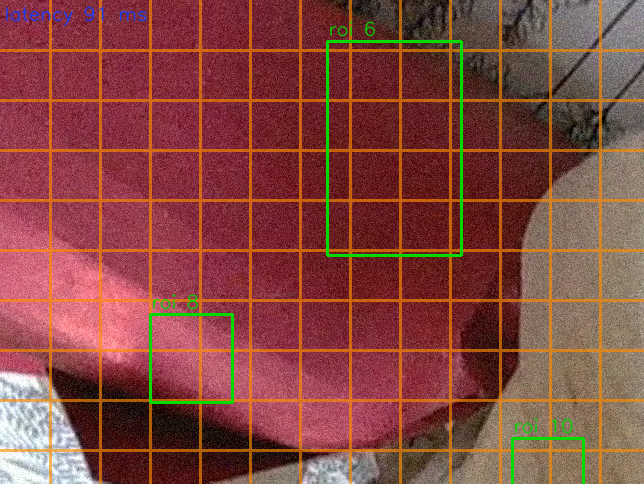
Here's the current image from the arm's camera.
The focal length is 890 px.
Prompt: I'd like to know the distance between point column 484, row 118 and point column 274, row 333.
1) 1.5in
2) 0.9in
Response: 1

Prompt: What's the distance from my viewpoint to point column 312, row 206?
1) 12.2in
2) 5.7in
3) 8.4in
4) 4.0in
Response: 4

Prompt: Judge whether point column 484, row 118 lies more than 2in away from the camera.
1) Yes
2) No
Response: 1

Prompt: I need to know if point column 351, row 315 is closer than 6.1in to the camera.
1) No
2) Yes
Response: 2

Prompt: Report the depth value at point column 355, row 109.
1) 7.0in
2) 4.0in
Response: 2

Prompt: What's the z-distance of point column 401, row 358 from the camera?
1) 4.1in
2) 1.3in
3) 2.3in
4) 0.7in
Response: 1

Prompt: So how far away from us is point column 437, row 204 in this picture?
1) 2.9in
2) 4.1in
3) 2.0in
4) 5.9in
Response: 2

